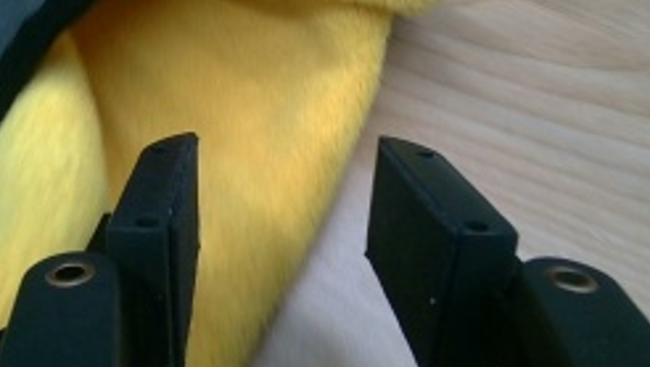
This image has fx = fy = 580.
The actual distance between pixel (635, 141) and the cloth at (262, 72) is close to 10.4cm.
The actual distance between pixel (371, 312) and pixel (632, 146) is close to 8.9cm.
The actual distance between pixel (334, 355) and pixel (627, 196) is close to 8.8cm.
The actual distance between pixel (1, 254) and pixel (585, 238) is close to 13.4cm.
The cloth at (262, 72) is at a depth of 15.7cm.
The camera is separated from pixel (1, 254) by 9.8cm.
